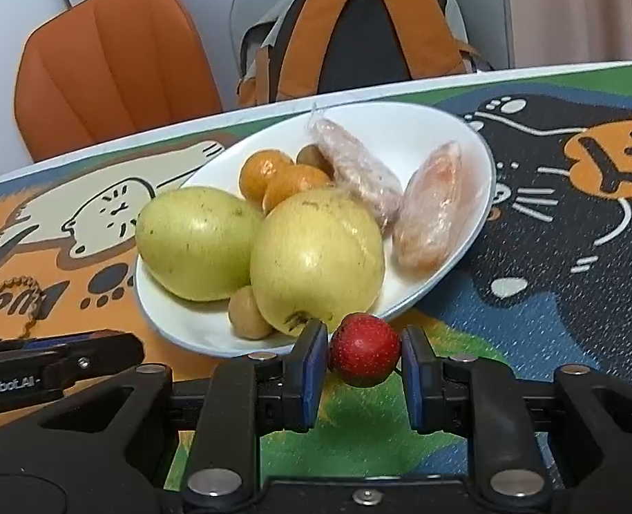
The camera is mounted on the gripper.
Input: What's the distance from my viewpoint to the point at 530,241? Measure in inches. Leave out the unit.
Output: 10.0
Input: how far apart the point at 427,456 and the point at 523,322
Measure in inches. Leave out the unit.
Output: 3.0
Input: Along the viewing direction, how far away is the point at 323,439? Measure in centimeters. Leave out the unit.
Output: 21.5
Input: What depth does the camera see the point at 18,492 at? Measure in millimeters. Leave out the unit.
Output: 52
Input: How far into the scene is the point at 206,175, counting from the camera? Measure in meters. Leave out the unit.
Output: 0.346
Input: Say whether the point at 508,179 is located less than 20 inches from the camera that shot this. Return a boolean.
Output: True
